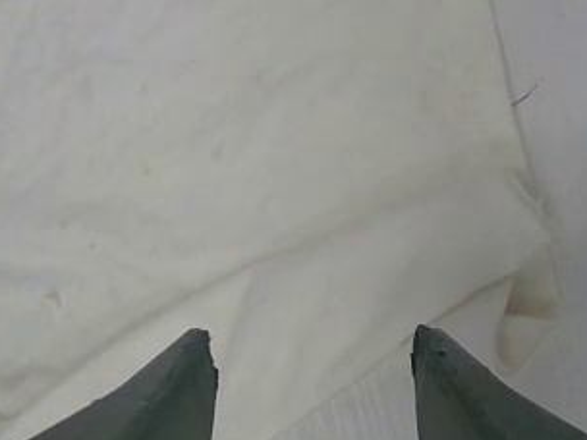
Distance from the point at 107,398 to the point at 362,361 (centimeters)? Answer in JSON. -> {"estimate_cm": 19.6}
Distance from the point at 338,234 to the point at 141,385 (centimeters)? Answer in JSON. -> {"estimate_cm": 19.2}
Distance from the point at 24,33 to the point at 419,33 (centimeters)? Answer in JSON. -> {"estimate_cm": 20.9}
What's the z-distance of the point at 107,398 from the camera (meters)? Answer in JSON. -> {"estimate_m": 0.105}
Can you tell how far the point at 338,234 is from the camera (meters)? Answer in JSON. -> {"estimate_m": 0.298}
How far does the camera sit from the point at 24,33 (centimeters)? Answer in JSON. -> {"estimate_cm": 38.8}
